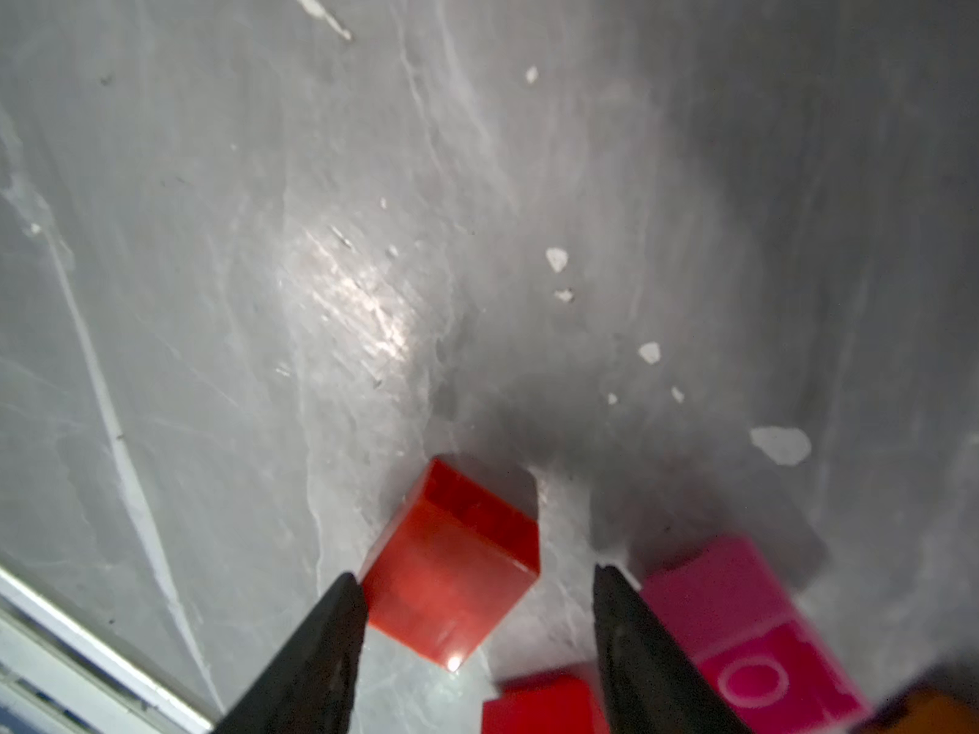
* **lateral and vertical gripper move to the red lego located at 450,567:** Left by 0.3 inches, then up by 0.4 inches.
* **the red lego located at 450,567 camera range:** 3.5 inches.
